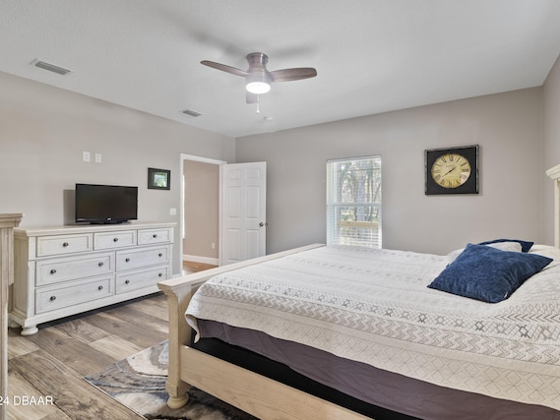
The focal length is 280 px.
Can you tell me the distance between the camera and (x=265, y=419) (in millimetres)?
1424

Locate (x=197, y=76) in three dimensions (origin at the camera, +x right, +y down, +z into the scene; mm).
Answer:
(-851, -1387, 2967)

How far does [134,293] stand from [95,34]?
2763 millimetres

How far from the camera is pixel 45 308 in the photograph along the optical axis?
285 cm

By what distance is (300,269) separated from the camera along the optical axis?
2016 millimetres

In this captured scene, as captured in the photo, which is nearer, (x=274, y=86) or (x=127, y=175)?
(x=274, y=86)

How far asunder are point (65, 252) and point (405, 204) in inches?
161

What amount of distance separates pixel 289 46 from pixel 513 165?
2.94 meters

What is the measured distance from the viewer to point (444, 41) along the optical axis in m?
2.27

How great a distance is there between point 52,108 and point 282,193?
3.25 metres

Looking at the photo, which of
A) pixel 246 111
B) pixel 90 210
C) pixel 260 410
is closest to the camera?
pixel 260 410

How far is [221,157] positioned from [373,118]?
2809 mm

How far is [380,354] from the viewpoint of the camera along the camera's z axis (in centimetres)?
112

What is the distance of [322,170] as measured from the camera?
4.59 meters

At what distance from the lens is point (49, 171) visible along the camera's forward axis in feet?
10.8

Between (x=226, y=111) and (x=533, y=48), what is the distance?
3401 millimetres

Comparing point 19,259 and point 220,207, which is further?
point 220,207

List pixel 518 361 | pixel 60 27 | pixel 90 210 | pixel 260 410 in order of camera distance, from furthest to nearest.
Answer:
1. pixel 90 210
2. pixel 60 27
3. pixel 260 410
4. pixel 518 361

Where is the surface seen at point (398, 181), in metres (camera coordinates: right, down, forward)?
(1.67, -0.40, 3.96)

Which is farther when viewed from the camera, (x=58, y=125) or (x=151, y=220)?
(x=151, y=220)

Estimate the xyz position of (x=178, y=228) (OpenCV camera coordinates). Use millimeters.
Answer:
(-1642, 304, 4675)

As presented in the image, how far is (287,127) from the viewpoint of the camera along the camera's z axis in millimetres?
4841

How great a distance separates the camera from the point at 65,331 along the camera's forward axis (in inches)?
111
